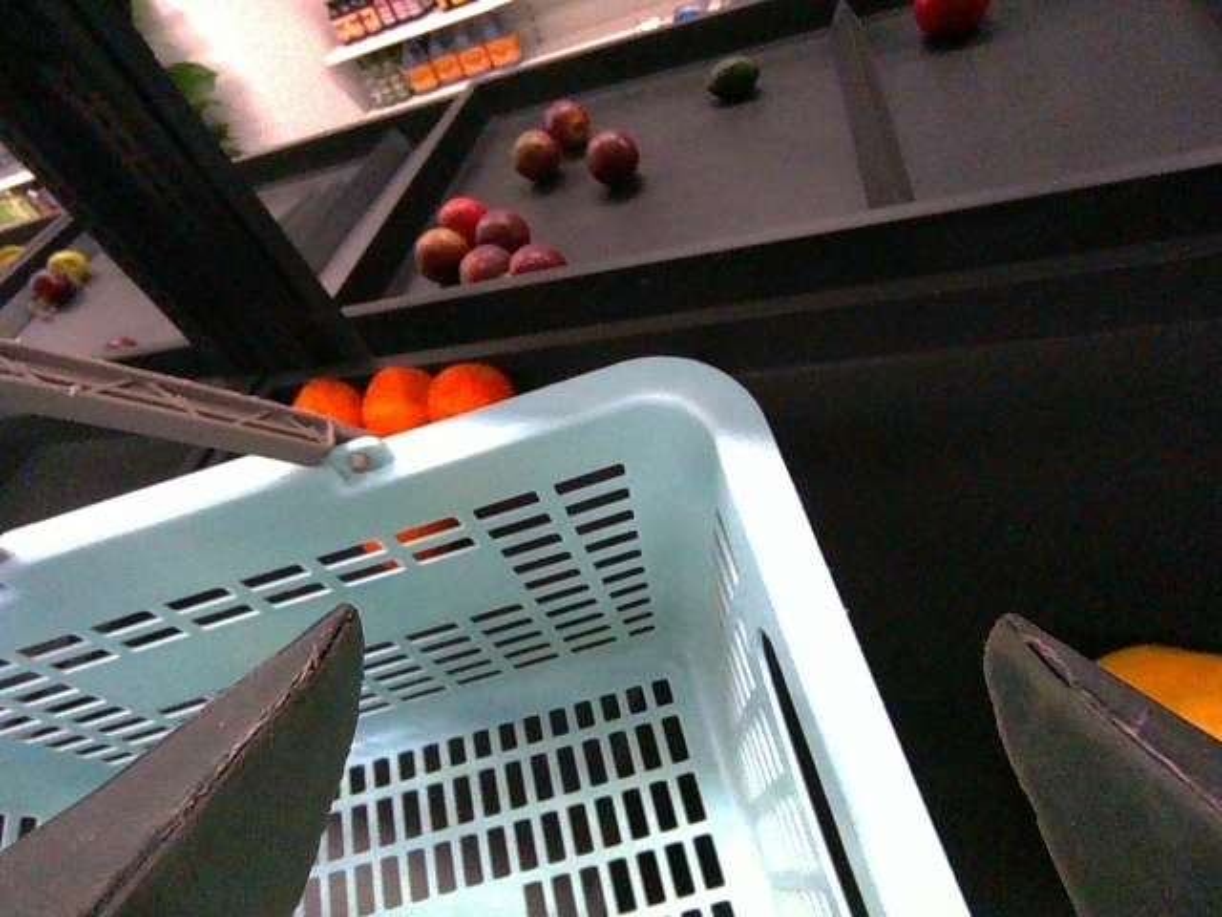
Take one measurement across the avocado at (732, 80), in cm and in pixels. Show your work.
Actual size: about 7.4 cm
Edge pixels: (709, 80), (757, 80)
Size in the image = 757 - 709 = 48 px
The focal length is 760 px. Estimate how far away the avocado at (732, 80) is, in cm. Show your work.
Depth = focal length * actual size / size in the image = 760 * 7.4 / 48 = 117.2 cm
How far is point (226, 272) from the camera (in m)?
0.884
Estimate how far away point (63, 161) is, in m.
0.769
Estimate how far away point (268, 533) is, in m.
0.262
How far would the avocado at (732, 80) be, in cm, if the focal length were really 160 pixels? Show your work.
Depth = focal length * actual size / size in the image = 160 * 7.4 / 48 = 24.7 cm
